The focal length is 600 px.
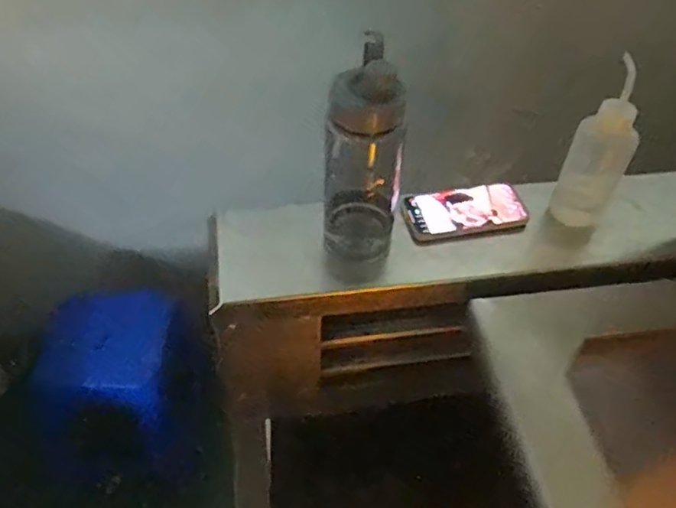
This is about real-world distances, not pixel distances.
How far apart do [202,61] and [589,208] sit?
1167 mm

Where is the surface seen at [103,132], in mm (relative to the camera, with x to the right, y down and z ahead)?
(-632, -327, 1630)

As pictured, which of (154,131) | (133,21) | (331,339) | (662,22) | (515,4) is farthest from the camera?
(154,131)

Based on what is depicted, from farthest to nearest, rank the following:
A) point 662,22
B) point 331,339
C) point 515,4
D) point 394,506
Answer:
point 515,4 → point 662,22 → point 394,506 → point 331,339

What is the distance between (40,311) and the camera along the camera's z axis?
68.98 inches

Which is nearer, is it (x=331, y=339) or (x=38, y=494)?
(x=331, y=339)

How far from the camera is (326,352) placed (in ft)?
2.82

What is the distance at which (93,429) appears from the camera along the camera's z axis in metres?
1.28

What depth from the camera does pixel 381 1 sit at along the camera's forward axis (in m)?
1.37

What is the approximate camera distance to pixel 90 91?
5.126ft

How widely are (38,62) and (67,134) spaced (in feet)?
0.65

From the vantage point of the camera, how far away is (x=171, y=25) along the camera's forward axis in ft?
5.03

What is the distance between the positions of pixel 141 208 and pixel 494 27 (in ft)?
3.61

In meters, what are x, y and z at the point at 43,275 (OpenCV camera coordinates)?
(-0.839, 0.062, 1.725)

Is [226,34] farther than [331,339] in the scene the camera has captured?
Yes

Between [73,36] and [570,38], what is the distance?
1133 mm

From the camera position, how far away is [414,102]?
1291 mm

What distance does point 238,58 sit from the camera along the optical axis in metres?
1.62

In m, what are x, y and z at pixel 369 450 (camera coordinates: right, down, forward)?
(0.050, 0.311, 0.957)

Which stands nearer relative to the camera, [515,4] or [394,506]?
[394,506]

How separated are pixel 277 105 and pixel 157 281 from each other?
2.174 ft

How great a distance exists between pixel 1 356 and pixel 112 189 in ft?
1.86

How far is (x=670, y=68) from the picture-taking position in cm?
105.7
